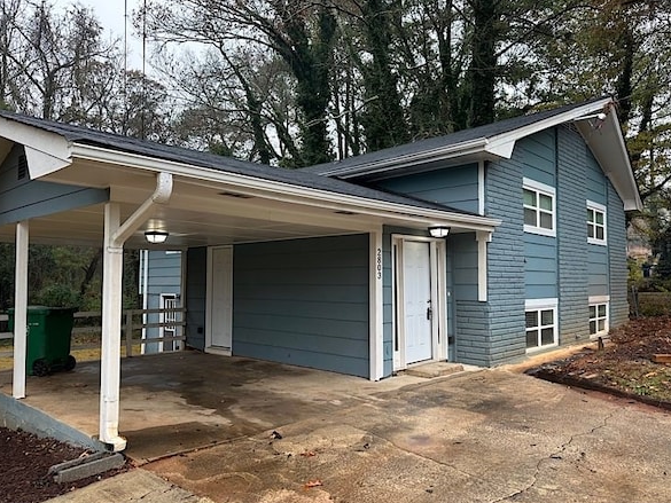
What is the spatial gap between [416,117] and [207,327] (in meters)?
11.2

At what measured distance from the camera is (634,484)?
335cm

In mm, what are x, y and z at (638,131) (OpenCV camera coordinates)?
(10715, -4260, 17757)

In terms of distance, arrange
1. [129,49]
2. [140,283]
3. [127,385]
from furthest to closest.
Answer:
1. [129,49]
2. [140,283]
3. [127,385]

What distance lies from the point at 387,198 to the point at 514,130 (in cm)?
260

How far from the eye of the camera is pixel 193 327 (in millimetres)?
10009

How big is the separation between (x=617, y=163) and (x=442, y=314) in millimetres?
6958

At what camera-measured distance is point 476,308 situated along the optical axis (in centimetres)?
760

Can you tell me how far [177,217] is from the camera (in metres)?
5.40

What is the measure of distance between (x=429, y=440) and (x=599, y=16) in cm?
1425

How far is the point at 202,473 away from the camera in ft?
11.5

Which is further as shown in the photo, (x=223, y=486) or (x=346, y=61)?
(x=346, y=61)

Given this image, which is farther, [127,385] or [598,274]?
[598,274]

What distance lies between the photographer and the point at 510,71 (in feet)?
54.8

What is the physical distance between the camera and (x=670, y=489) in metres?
3.26

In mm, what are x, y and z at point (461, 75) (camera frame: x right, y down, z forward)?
(4533, -6341, 18155)

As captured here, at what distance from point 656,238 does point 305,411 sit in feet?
70.9

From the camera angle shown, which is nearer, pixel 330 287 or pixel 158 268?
pixel 330 287

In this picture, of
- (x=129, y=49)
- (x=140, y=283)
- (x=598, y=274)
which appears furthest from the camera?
(x=129, y=49)

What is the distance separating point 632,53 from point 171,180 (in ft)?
55.1

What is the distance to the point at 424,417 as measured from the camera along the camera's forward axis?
4.90 m

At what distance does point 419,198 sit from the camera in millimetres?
8277

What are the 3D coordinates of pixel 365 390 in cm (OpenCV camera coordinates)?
(36, 167, 609)
